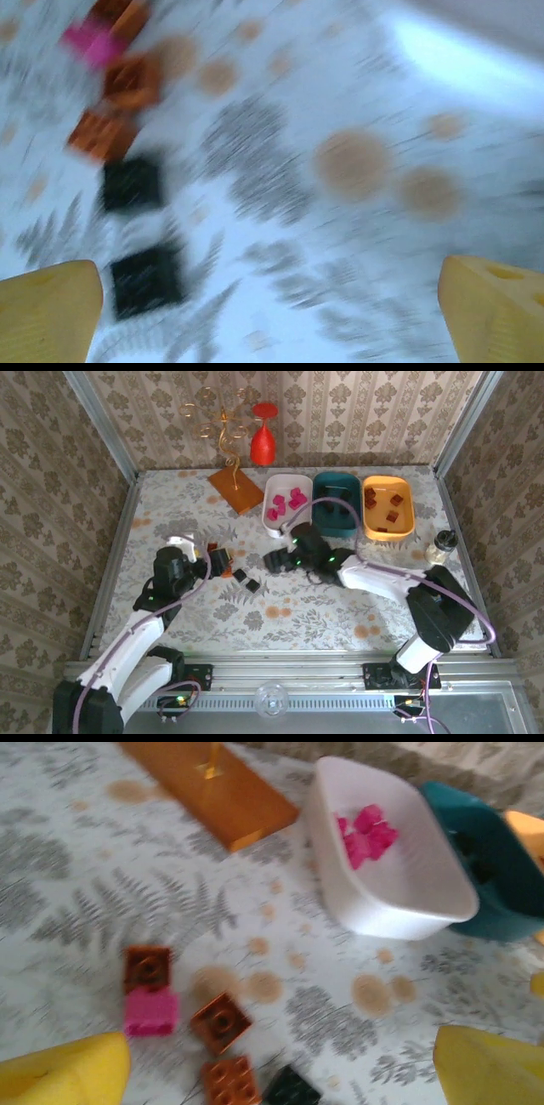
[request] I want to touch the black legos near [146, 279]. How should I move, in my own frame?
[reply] left 6.2 centimeters, down 8.3 centimeters, forward 7.9 centimeters
